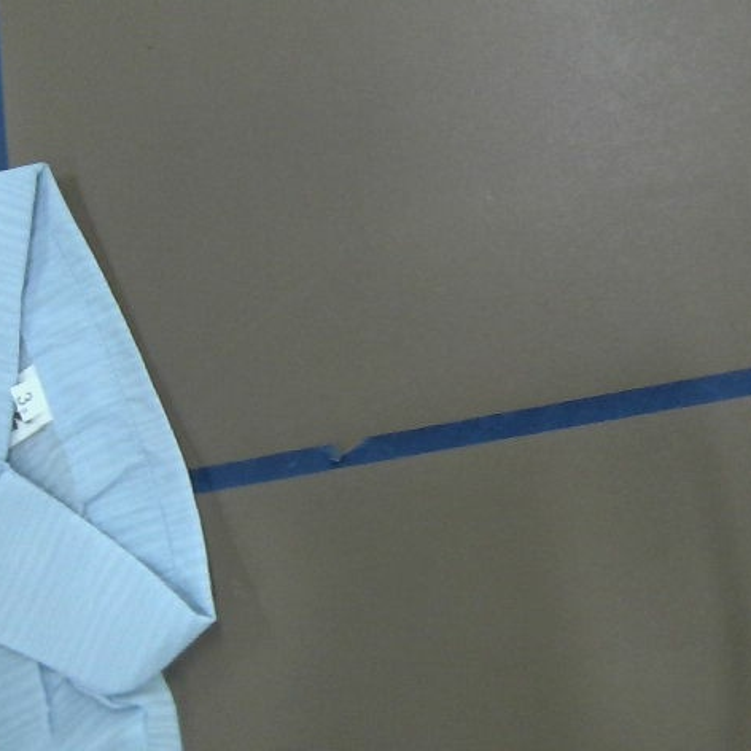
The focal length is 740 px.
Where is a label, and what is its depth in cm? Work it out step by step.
Pixel: (32, 416)
Edge pixels: (30, 435), (32, 365)
Size in pixels = sqrt((32 - 30)**2 + (435 - 365)**2) = 70 px
Real size ~ 2.8 cm
Distance = focal length * real size / size in pixels = 740 * 2.8 / 70 = 29.6 cm
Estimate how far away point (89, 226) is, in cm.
30.6
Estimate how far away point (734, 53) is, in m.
0.287
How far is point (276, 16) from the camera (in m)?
0.310
